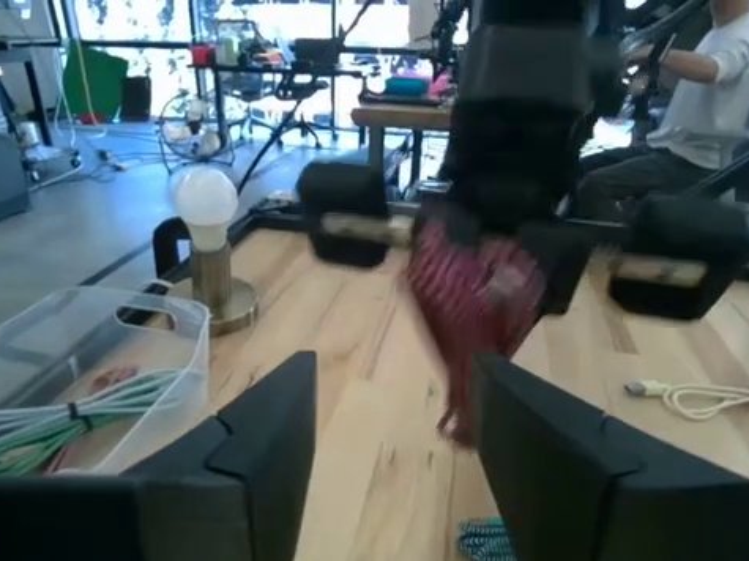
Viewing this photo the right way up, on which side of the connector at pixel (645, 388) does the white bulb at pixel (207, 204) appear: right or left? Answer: left
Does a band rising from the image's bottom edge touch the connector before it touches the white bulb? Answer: yes
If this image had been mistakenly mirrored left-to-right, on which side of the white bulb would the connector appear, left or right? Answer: left
